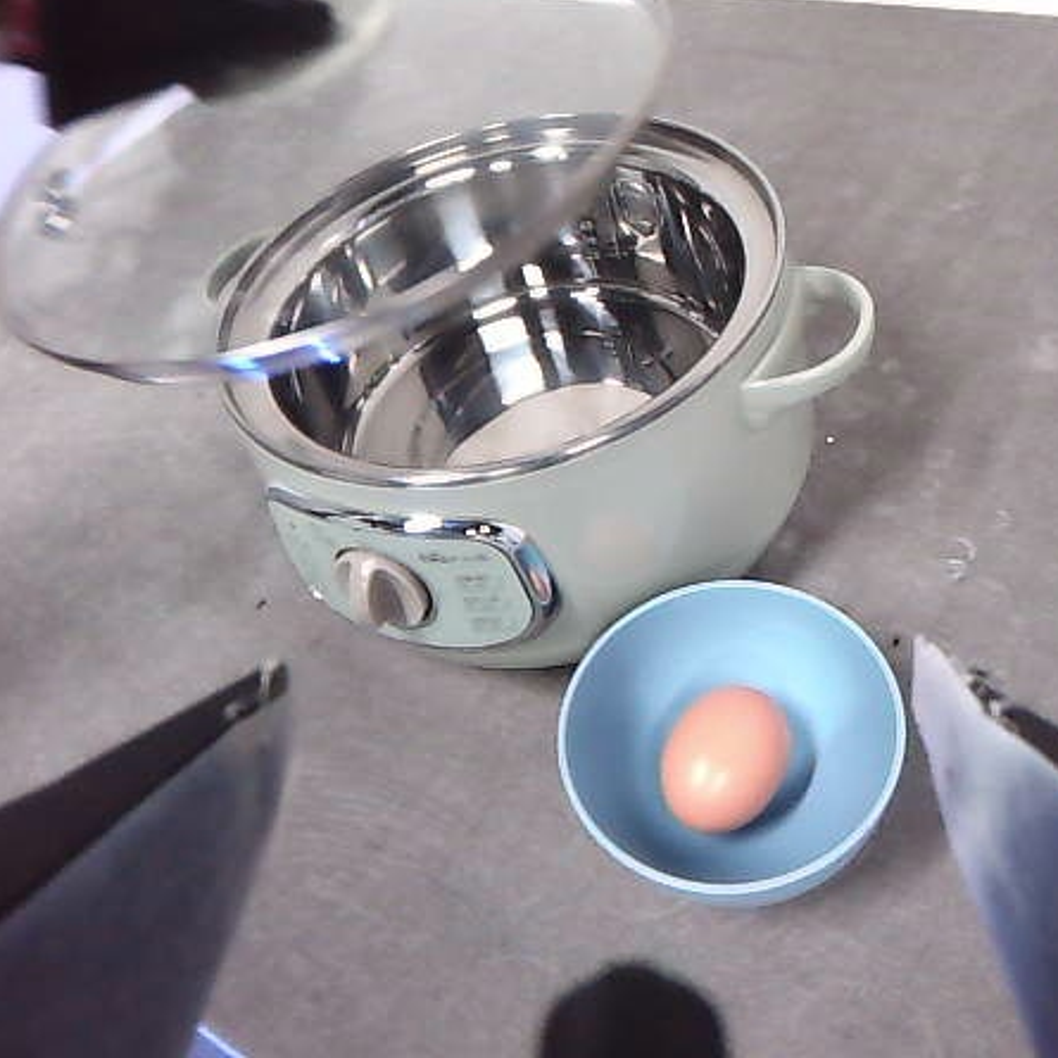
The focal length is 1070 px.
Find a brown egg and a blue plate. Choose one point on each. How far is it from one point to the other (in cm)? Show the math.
Brown egg: pixel (728, 754), depth ≈ 38.0 cm
Blue plate: pixel (621, 750), depth ≈ 40.3 cm
Offset in the image plane ≈ 3.8 cm
Depth offset = 40.3 - 38.0 = 2.3 cm
Total distance = √(offset in the image plane² + depth offset²) = √(3.8² + 2.3²) = 4.4 cm
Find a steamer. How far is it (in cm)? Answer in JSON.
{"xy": [657, 490], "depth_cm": 38.2}
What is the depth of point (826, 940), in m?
0.369
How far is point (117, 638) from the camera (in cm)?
52.2
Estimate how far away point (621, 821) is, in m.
0.383
